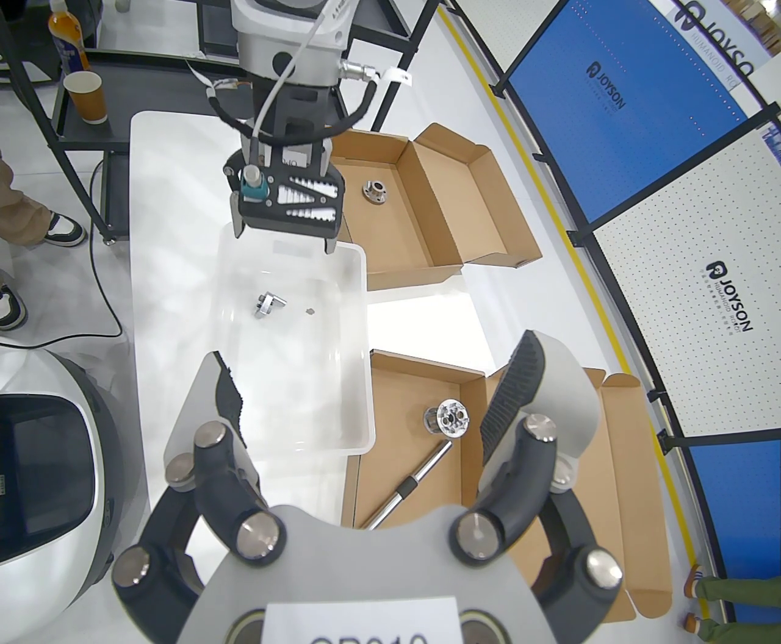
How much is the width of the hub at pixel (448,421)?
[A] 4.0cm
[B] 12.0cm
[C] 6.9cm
C
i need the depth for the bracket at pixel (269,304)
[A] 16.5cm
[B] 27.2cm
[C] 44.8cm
C
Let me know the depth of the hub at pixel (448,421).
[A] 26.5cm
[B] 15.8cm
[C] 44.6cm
C
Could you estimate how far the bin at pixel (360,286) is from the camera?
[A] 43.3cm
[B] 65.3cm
A
